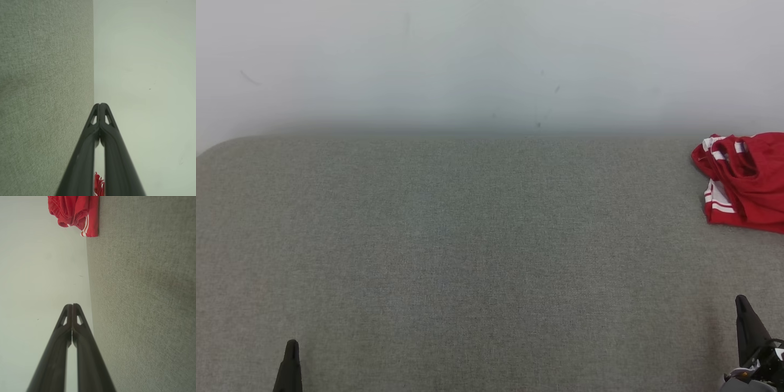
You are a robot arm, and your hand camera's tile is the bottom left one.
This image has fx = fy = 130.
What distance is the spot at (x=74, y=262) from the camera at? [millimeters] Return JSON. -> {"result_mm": 540}
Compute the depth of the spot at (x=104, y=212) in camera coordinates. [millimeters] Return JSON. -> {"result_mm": 222}
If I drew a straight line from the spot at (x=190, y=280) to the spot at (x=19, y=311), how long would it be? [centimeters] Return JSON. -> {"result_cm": 62.6}
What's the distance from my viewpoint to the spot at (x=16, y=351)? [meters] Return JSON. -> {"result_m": 0.661}
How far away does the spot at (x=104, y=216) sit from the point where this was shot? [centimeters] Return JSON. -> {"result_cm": 22.3}
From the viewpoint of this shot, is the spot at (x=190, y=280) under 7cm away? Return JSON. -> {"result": false}
